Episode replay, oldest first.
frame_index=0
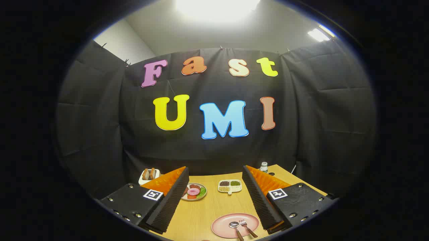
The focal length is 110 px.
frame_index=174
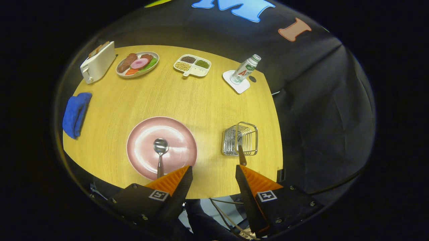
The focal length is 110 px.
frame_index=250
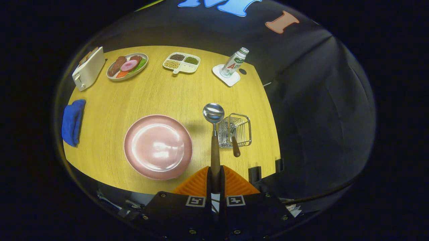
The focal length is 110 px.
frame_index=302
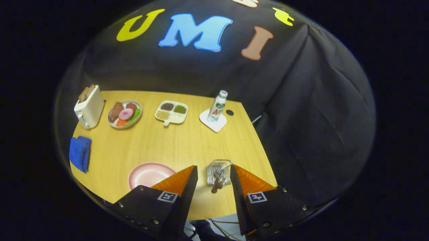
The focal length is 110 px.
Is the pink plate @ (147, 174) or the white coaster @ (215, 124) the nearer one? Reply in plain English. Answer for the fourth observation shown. That's the pink plate.
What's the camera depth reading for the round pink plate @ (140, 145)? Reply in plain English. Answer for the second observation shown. Estimated at 0.257 m.
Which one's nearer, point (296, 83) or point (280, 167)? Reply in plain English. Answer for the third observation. Point (280, 167) is closest.
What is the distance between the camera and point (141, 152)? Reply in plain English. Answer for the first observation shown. Around 0.752 m.
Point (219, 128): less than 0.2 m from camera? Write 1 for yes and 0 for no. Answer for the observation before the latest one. 0
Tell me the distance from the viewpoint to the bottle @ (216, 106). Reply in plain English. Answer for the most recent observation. 0.532 m, roughly.
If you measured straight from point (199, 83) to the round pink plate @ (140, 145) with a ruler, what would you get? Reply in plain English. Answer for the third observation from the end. Just about 0.357 m.
